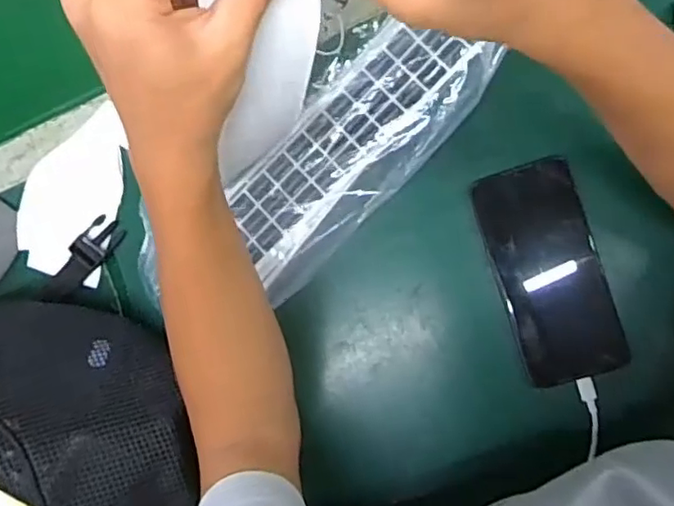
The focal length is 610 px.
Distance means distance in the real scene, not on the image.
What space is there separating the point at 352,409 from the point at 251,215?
173mm

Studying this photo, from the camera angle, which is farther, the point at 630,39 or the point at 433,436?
the point at 433,436

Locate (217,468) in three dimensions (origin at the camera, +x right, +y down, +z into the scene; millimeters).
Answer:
(-78, 141, 403)

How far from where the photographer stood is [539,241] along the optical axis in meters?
0.456

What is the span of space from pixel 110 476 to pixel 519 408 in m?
0.297

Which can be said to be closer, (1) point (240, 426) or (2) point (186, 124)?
(2) point (186, 124)

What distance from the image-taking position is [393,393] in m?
0.479

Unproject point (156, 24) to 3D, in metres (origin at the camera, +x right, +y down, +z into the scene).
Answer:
(-0.072, -0.091, 0.246)

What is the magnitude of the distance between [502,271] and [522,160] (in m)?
0.087

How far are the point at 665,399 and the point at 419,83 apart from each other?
29.7 centimetres

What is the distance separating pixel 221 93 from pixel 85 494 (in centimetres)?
29.3

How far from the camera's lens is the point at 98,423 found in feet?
1.393

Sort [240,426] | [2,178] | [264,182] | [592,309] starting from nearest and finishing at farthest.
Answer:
[240,426]
[592,309]
[264,182]
[2,178]

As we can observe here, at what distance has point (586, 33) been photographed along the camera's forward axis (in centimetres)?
28.6

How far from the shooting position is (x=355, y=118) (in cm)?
47.3

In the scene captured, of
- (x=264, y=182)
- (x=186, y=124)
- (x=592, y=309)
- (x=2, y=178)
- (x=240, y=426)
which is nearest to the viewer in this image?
(x=186, y=124)

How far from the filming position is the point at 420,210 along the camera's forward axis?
1.617 feet

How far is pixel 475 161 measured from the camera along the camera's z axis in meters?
0.476

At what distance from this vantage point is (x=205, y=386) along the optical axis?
0.388 metres

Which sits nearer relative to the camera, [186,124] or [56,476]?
[186,124]

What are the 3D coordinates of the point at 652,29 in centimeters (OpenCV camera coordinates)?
(15.7, -11.1, 30.2)

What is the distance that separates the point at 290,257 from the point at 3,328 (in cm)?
23.1

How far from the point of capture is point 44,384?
1.449 feet
